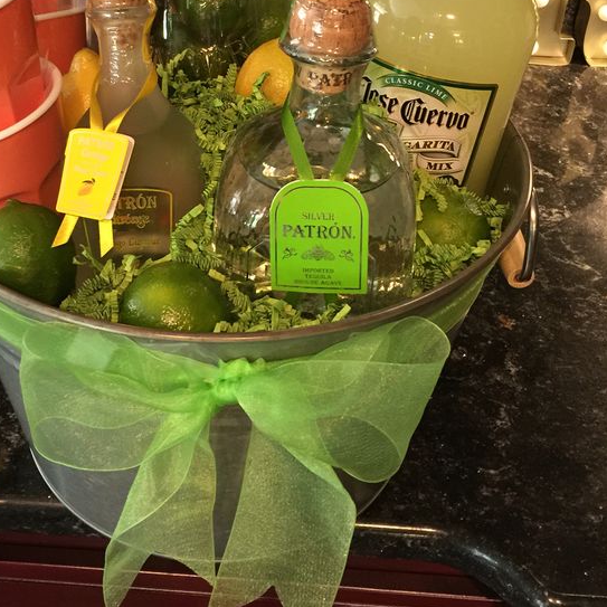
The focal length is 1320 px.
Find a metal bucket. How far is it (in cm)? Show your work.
Position in the image: (223, 348)
Edge pixels: (21, 419), (531, 254)
Span in the image = sqrt((531 - 21)**2 + (419 - 254)**2) = 536 px
Real span ~ 27.2 cm
Distance from the camera = focal length * real span / span in the image = 1320 * 27.2 / 536 = 67.0 cm
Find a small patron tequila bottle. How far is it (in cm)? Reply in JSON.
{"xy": [330, 152], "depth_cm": 70.0}
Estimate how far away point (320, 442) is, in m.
0.644
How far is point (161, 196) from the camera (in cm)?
74.6
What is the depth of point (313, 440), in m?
0.641
